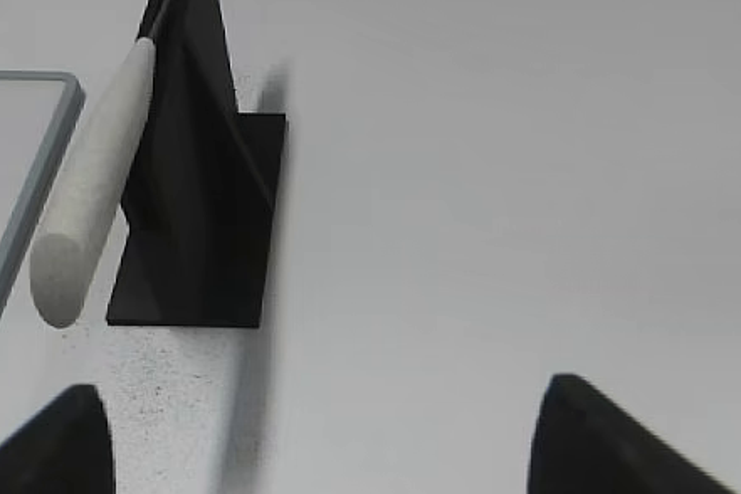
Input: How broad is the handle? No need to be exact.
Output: 22 millimetres
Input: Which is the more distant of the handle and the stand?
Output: the stand
